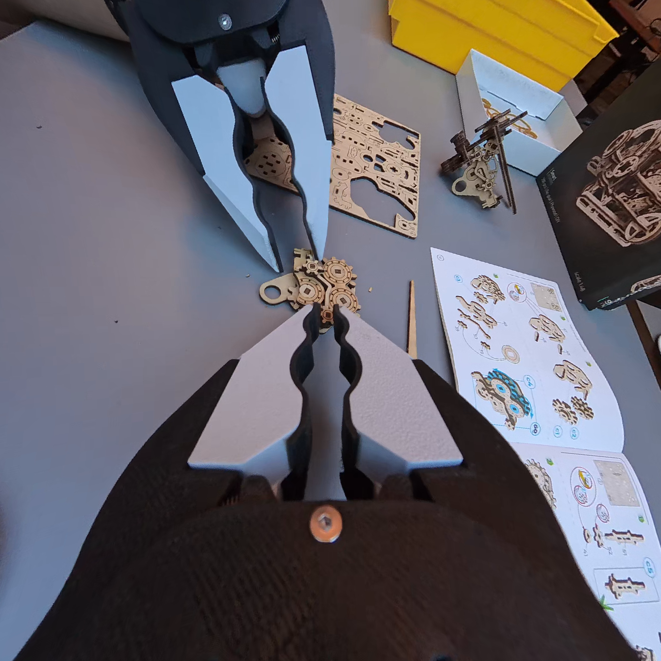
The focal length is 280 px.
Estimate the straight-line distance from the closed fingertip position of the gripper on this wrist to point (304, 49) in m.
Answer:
0.125

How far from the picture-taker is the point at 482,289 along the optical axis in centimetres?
23.4

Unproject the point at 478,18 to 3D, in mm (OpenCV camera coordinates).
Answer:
(193, -408, 362)

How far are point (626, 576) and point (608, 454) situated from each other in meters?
0.070

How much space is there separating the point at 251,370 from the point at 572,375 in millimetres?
242

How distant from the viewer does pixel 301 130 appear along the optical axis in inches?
5.72

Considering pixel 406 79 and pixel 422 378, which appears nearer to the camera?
pixel 422 378

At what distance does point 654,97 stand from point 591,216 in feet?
0.327

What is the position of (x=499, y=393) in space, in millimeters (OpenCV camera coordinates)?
(113, 42, 185)

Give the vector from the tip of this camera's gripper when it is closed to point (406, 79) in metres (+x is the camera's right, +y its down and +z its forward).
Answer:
(0.101, -0.317, 0.212)

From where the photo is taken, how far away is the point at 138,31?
0.417 feet

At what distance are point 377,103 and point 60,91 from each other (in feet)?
0.939

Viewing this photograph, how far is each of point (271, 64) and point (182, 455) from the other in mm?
188

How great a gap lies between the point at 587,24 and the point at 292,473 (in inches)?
24.40

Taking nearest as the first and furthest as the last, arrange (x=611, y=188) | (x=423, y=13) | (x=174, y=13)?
(x=174, y=13), (x=611, y=188), (x=423, y=13)

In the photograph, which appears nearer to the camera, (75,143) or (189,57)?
(189,57)

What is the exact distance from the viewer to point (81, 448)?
0.118 m

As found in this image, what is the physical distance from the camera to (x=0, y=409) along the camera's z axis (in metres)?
0.115

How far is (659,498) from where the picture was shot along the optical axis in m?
0.196

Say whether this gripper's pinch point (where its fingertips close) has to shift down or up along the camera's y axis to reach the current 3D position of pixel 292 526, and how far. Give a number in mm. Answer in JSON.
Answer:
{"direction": "down", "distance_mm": 48}

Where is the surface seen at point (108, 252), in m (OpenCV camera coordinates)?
(-0.125, -0.044, 0.156)

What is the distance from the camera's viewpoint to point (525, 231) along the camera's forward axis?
29.4 centimetres

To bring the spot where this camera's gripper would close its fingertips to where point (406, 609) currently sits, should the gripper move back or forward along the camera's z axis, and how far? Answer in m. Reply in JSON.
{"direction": "back", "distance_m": 0.112}

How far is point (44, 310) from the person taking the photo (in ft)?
0.442

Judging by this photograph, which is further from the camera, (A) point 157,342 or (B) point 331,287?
(B) point 331,287

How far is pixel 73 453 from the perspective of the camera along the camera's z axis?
11.6 centimetres

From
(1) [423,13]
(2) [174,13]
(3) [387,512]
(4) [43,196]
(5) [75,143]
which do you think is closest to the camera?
(3) [387,512]
